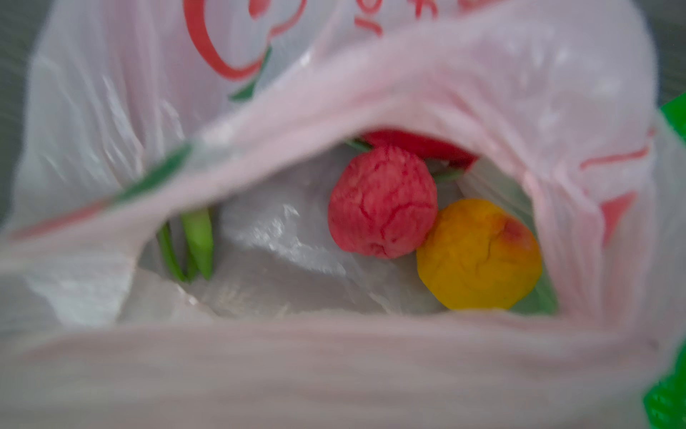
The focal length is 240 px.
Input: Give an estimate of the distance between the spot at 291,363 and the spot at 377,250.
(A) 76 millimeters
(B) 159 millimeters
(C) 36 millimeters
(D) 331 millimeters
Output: A
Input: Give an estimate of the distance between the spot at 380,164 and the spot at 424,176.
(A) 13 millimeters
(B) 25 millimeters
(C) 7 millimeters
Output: B
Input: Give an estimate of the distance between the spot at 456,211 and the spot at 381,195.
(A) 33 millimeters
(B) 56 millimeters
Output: B
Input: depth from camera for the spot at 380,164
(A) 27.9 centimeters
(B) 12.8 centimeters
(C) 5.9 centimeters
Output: B
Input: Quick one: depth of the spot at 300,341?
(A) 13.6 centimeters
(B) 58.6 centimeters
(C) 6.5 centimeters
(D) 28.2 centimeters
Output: A
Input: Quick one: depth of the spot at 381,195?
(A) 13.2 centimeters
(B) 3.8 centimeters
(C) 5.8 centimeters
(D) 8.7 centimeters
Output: A
